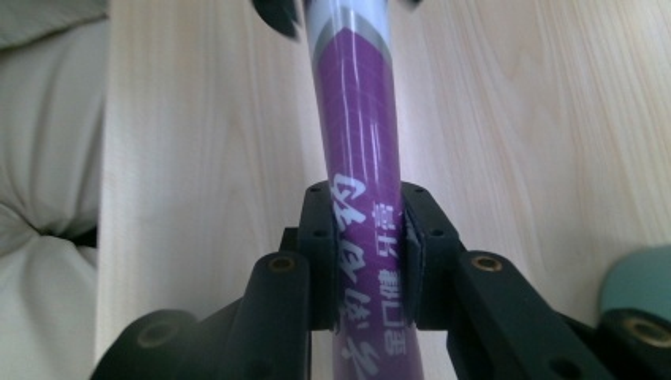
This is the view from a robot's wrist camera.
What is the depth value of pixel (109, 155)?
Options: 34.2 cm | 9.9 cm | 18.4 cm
18.4 cm
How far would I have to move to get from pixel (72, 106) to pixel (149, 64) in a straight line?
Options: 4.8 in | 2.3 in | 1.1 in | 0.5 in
4.8 in
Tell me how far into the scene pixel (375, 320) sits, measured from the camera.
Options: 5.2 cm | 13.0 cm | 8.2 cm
8.2 cm
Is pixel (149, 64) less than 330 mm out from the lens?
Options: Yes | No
Yes
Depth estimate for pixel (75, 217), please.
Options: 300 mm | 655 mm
300 mm
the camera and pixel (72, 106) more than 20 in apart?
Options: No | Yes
No
